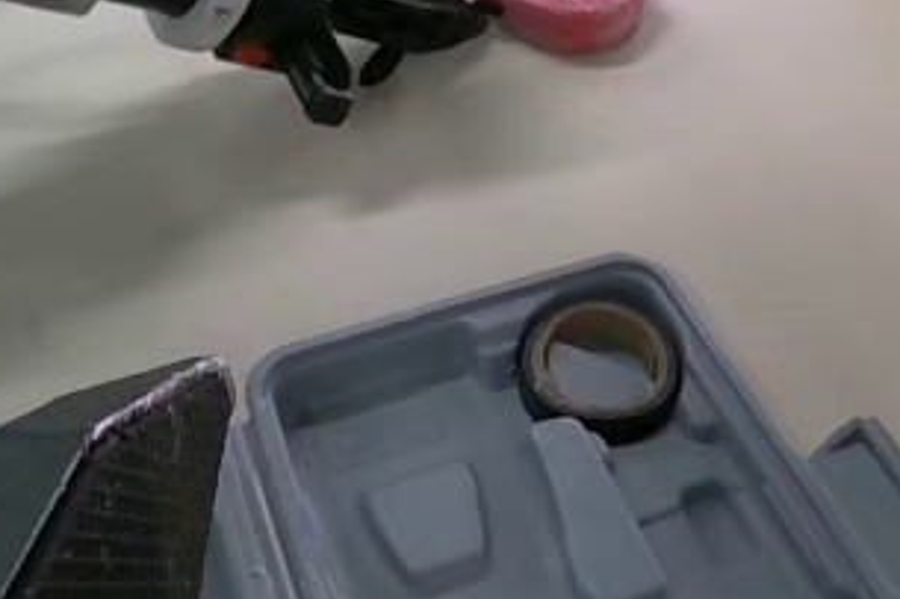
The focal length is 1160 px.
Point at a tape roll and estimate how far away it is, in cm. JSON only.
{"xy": [600, 326], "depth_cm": 32.1}
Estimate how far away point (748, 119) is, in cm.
40.1
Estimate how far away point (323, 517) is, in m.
0.279
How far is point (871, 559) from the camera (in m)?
0.263
